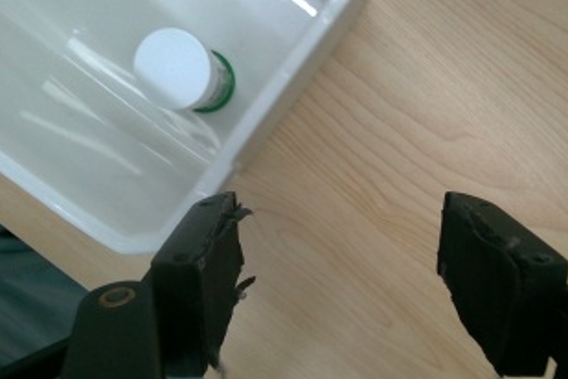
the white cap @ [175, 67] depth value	0.201 m
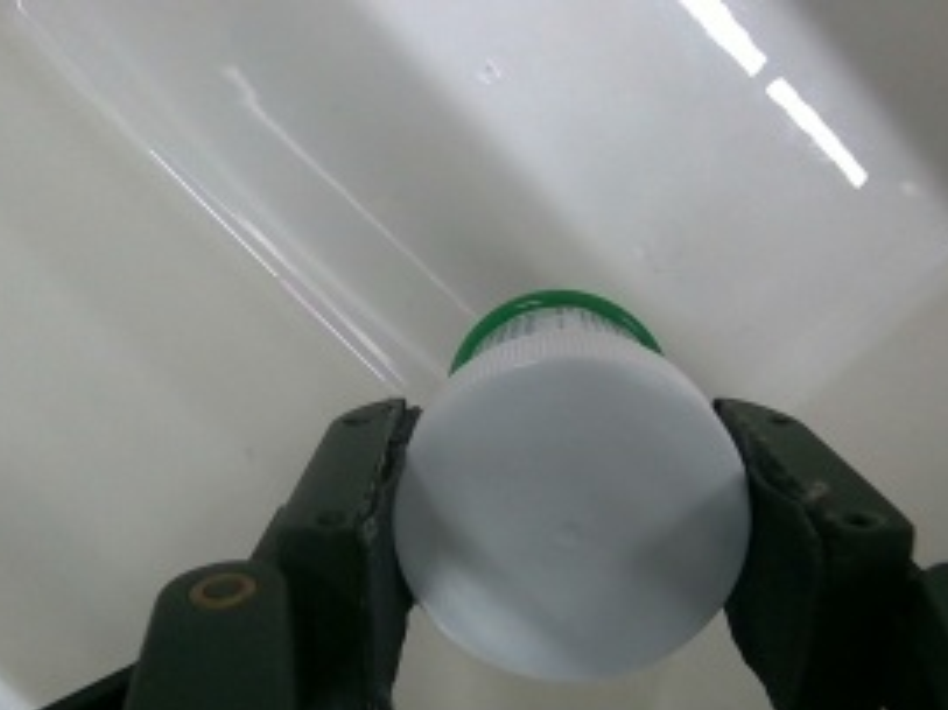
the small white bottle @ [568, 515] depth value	0.086 m
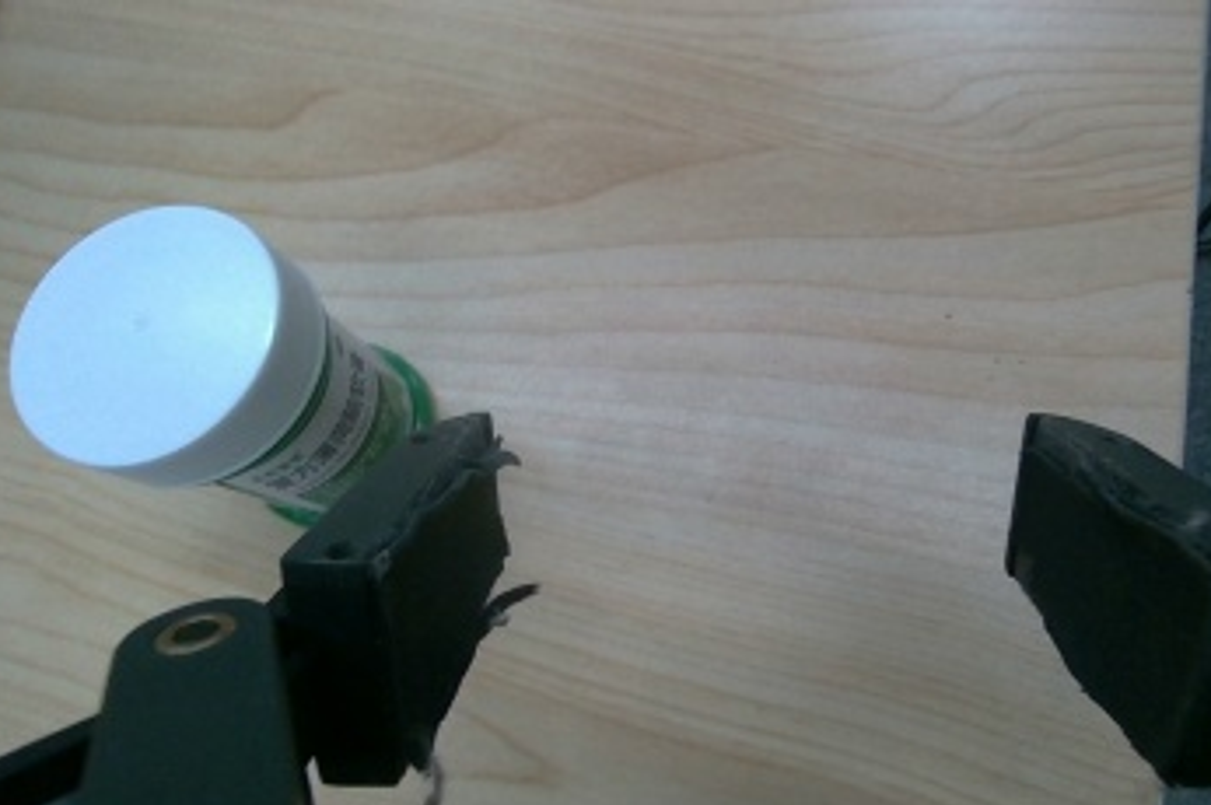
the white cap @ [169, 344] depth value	0.105 m
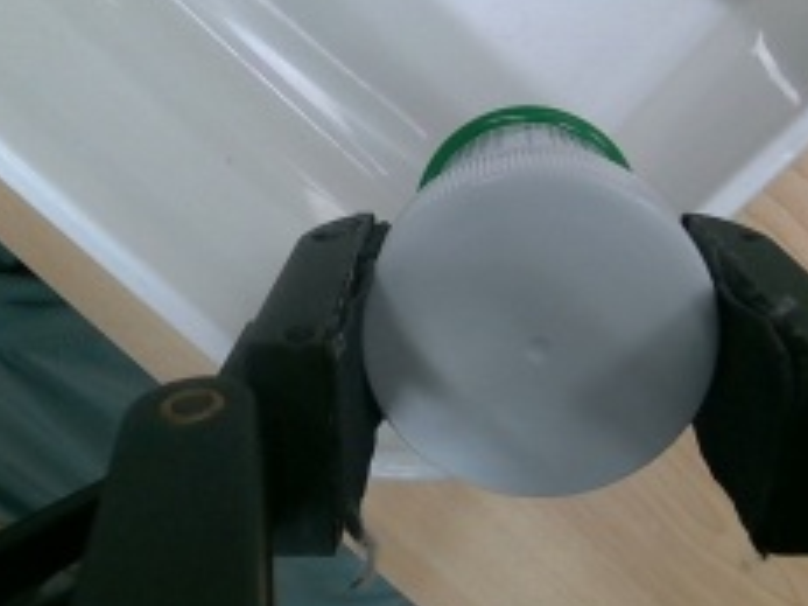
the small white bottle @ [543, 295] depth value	0.083 m
